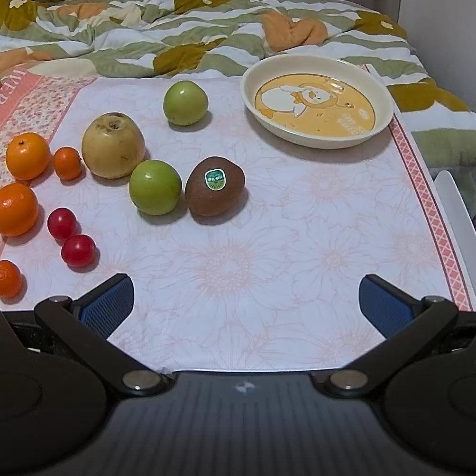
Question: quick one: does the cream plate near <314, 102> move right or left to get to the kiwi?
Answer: left

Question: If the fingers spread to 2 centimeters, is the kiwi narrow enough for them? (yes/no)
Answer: no

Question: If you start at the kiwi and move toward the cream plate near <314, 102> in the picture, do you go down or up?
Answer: up

